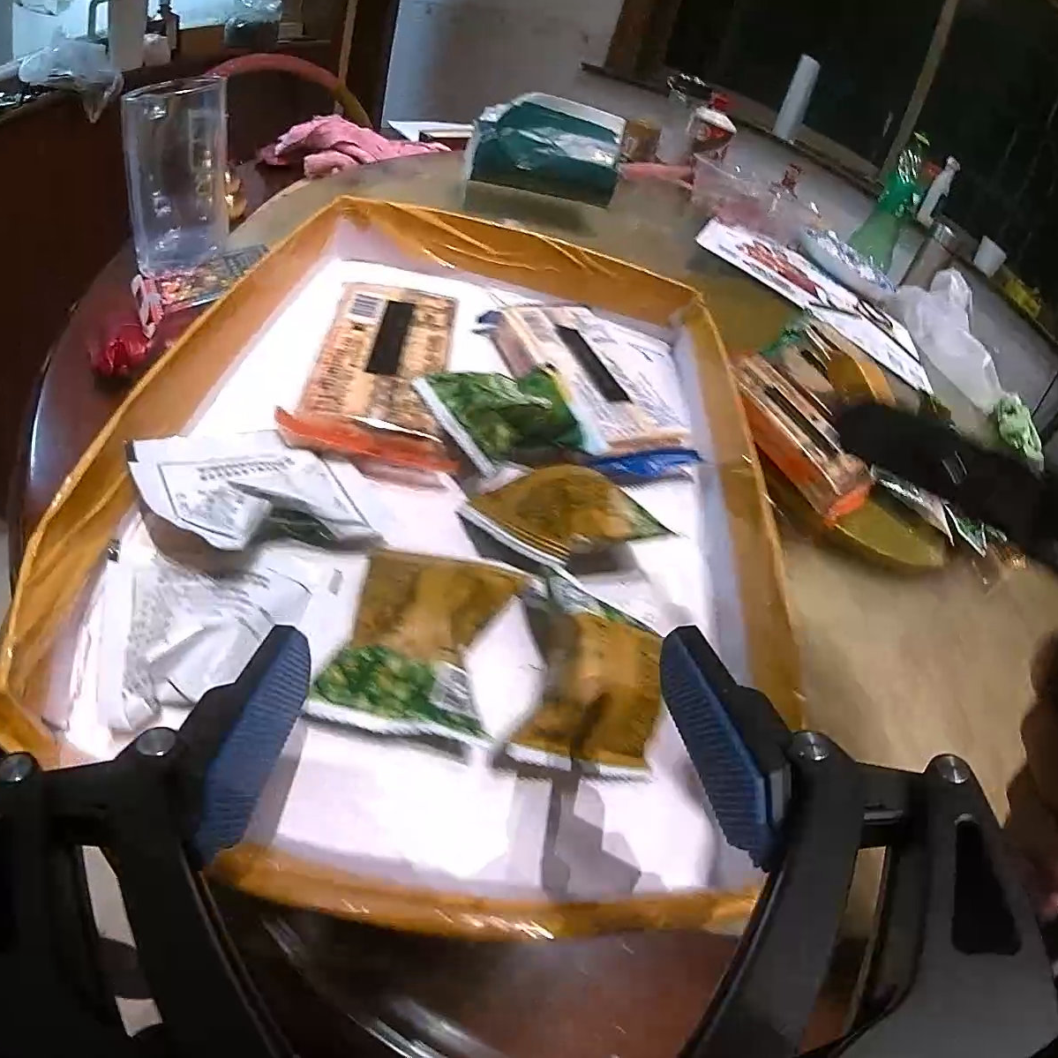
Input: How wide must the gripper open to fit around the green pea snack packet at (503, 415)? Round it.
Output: 5 centimeters
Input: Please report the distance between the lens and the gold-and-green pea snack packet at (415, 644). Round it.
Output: 14 centimeters
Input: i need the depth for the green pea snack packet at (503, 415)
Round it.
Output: 20 centimeters
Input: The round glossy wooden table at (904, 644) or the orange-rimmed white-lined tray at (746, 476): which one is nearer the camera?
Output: The orange-rimmed white-lined tray
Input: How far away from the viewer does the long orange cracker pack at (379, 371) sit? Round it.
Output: 21 centimeters
